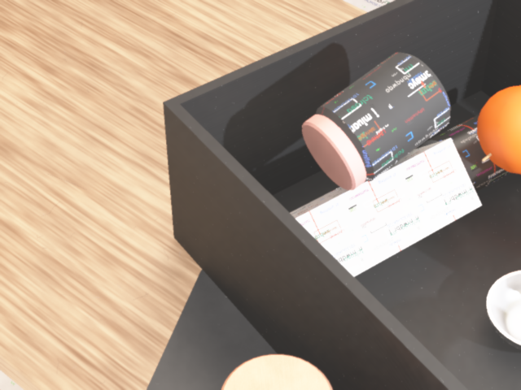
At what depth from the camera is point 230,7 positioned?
1334mm

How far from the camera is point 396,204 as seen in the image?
988 millimetres

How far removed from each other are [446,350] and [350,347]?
0.16 metres

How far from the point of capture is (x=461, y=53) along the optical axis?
1.16 m

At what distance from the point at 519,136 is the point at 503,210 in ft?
0.38

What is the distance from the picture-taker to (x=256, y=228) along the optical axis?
0.90m

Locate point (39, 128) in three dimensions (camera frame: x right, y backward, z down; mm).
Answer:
(-234, -1181, -70)

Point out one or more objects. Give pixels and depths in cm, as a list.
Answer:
- box [391,207]: 98.6 cm

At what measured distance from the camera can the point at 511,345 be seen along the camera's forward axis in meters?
0.98

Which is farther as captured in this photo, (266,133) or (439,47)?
(439,47)

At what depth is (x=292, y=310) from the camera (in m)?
0.91

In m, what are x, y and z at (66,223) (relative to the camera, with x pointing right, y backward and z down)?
(-0.188, -1.084, 0.027)

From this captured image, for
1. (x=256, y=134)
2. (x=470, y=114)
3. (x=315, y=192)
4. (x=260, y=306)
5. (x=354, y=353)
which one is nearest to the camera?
(x=354, y=353)

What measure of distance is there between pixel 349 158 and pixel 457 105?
0.31 m

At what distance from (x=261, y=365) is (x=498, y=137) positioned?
0.35 m

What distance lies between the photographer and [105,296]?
1019 mm

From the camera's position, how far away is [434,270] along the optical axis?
3.402 ft

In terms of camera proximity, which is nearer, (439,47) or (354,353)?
(354,353)
